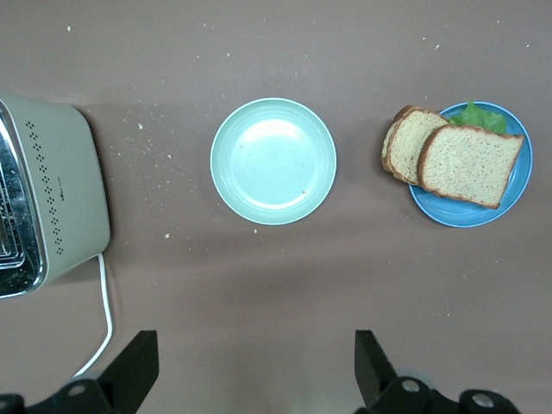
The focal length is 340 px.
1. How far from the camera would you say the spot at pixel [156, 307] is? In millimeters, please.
592 mm.
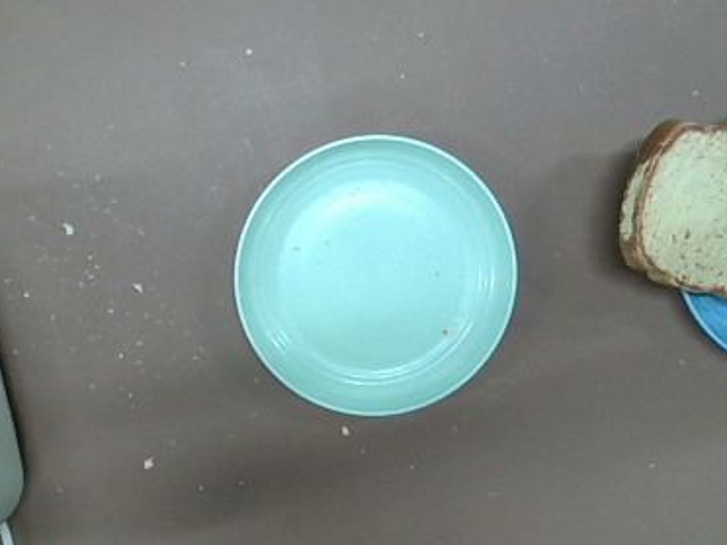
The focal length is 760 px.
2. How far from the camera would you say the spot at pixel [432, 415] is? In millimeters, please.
574 mm.
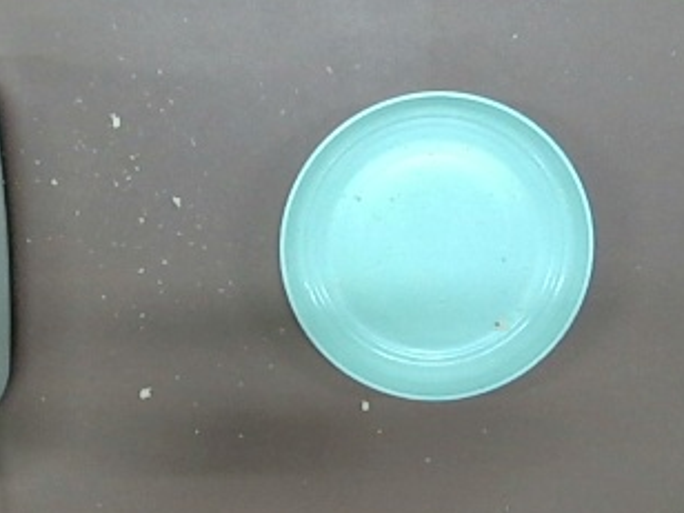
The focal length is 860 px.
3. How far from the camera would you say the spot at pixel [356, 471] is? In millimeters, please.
594 mm.
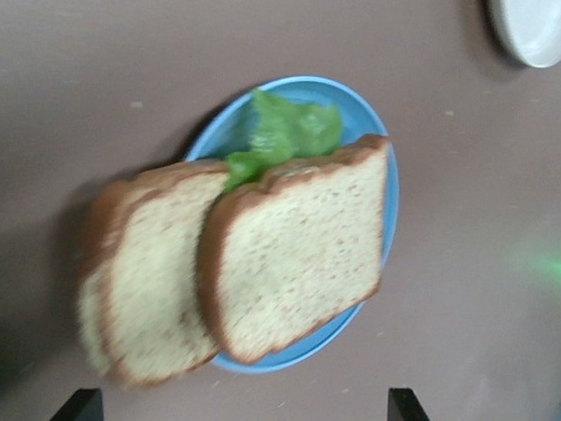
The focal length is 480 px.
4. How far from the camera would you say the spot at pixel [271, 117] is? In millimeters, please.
267 mm.
